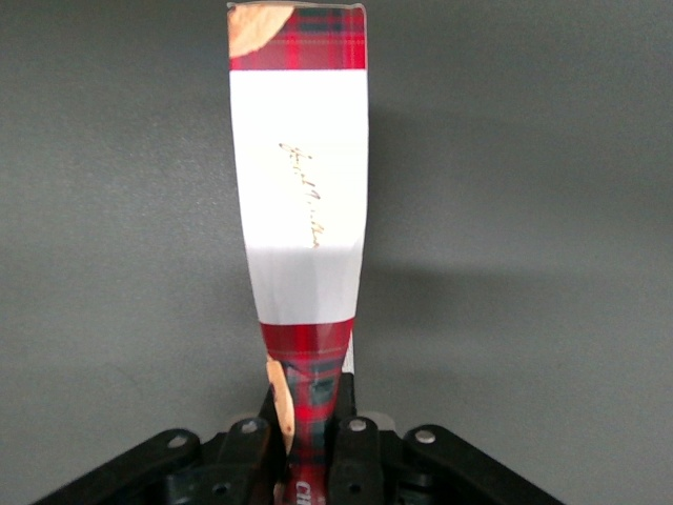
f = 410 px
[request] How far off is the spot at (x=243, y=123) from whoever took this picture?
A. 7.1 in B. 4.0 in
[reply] B
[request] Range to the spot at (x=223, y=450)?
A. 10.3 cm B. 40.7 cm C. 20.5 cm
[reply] A
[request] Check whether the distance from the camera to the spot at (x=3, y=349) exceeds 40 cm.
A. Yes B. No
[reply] B
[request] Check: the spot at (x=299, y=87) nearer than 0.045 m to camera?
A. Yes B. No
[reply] B
